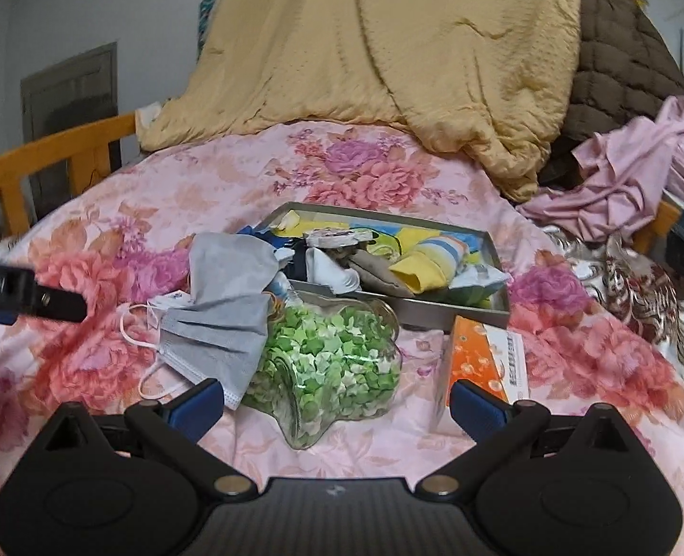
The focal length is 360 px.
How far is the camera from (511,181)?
0.745 meters

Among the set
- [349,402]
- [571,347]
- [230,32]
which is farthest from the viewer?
[230,32]

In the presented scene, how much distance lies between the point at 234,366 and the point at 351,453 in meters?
0.114

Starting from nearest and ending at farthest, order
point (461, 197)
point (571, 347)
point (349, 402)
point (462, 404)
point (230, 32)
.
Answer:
point (462, 404) < point (349, 402) < point (571, 347) < point (461, 197) < point (230, 32)

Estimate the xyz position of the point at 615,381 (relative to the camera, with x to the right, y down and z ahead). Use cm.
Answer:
(28.7, 10.3, 27.7)

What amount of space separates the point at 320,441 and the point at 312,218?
1.413ft

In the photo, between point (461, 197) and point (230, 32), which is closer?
point (461, 197)

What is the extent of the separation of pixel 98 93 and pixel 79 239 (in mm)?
1526

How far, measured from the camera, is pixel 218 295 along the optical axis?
12.52 inches

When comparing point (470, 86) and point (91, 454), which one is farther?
point (470, 86)

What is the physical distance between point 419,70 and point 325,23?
31.9cm

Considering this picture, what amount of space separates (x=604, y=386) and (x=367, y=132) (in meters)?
0.724

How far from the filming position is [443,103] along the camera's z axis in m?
0.787

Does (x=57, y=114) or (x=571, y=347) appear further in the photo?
(x=57, y=114)

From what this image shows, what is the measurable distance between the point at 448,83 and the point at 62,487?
3.428 feet

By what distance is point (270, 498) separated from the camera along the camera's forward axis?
0.165 ft

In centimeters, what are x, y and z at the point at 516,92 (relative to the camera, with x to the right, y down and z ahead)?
(44.1, -47.7, 73.3)

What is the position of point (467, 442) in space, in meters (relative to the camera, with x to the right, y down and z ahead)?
(0.100, 0.129, 0.248)

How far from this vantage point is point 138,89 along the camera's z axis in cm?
125.3

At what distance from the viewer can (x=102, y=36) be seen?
112.0cm

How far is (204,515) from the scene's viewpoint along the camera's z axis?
4.5cm

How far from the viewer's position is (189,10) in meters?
1.066

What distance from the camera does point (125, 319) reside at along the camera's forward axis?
32.6cm
